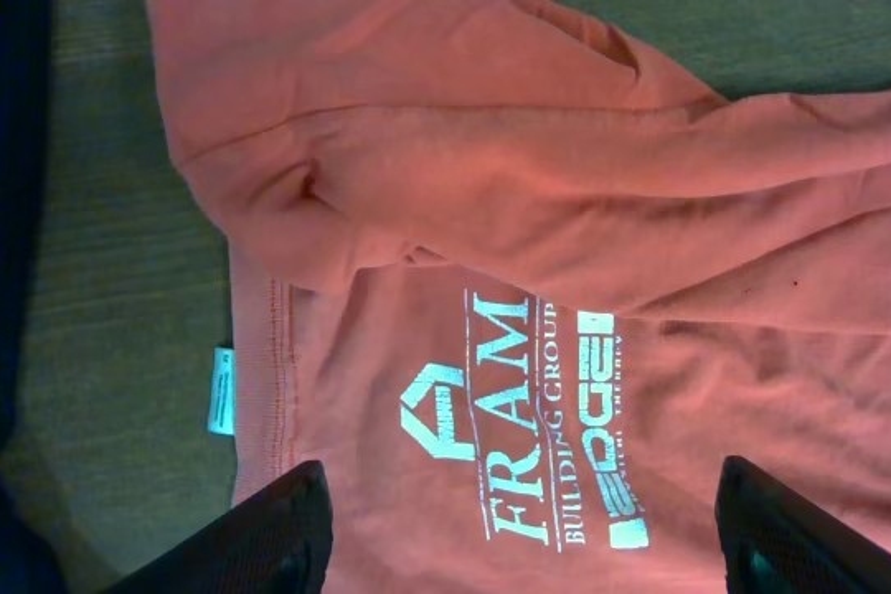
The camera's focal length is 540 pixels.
> Current distance from fingertips to the T-shirt at (601, 278)? A rough figure will do.
5 in
> How deep is the white care label at (223, 380) relative to the fingertips, in the gripper's pointing direction? A rough figure will do.
4 in
> How much lateral travel brings the tool tip in line with the white care label at (223, 380)? A rough figure will do.
Left 5 in
